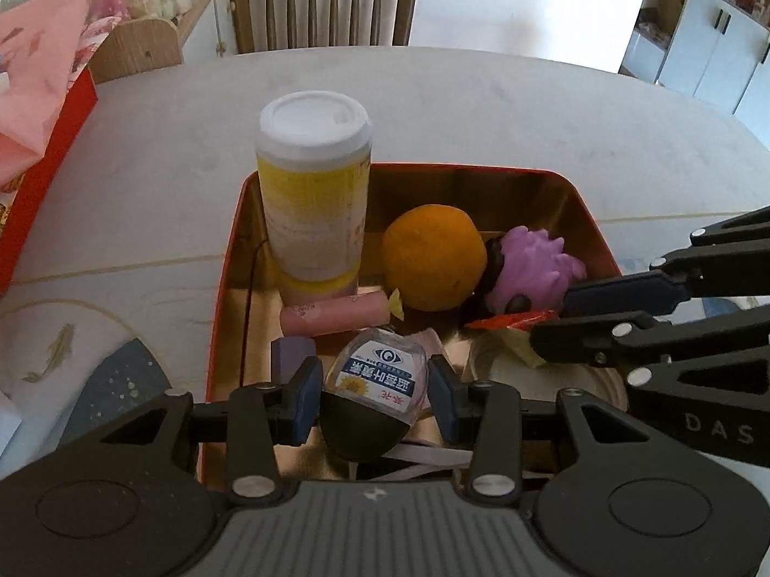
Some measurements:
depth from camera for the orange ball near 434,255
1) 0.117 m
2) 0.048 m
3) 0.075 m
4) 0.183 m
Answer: 4
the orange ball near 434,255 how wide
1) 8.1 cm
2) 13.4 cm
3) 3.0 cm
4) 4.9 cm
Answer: 4
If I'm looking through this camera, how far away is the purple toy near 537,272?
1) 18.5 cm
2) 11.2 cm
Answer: 1
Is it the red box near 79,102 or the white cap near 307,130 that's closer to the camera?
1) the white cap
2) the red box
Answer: 1
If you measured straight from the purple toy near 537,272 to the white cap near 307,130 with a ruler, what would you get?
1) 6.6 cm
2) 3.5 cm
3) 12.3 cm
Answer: 3
